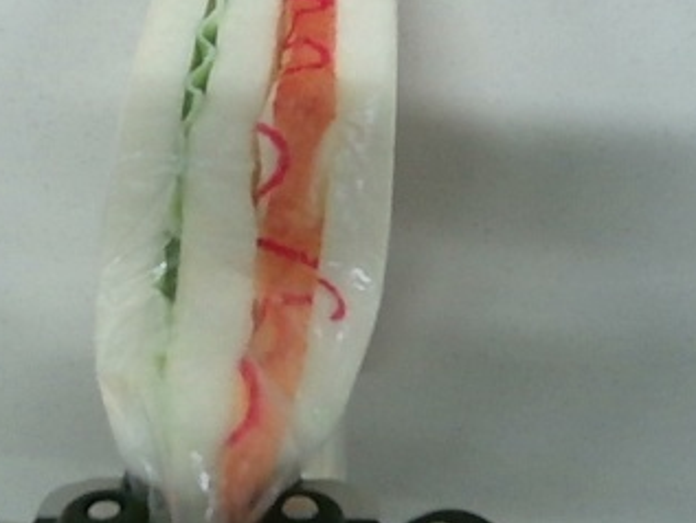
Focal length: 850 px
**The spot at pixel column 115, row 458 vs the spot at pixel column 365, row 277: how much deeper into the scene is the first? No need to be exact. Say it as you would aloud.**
one hundred twenty-one millimetres

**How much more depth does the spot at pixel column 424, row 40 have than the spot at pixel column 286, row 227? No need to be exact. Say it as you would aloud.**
seventy-eight millimetres

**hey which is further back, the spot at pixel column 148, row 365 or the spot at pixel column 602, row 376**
the spot at pixel column 602, row 376

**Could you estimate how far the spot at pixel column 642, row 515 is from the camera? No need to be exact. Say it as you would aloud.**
two hundred sixty-three millimetres

